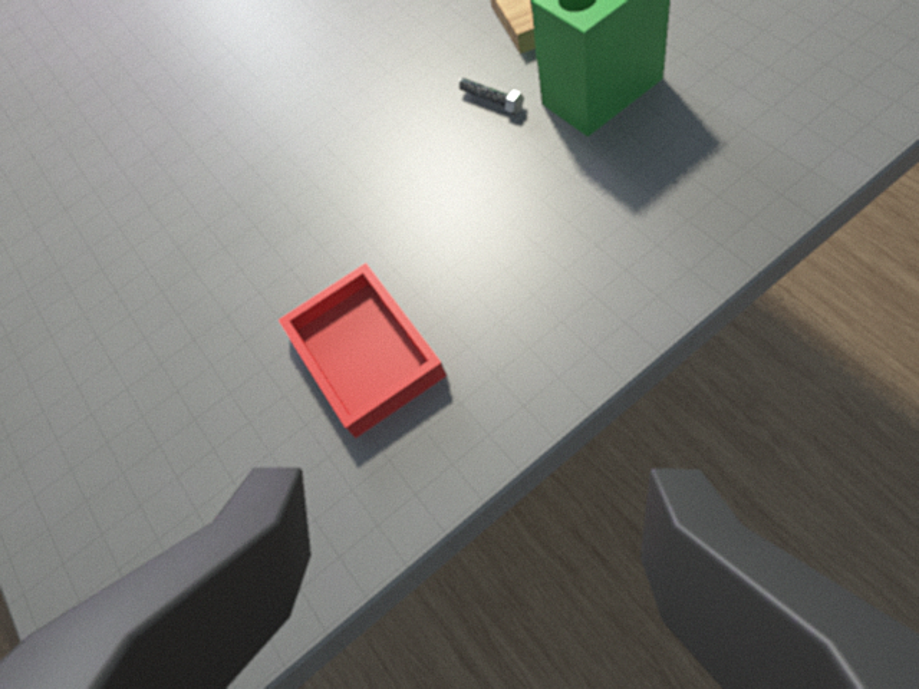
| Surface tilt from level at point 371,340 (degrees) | 0 |
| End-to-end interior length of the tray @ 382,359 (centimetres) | 7 |
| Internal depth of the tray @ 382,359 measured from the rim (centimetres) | 1 |
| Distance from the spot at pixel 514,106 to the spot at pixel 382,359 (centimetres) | 18 |
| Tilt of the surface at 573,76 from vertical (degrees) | 0 |
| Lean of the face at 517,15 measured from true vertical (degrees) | 89 |
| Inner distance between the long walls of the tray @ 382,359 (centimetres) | 5 |
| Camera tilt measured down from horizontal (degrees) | 60 |
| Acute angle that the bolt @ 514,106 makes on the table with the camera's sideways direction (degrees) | 36 |
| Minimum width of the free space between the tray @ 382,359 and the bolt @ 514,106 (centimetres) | 13 |
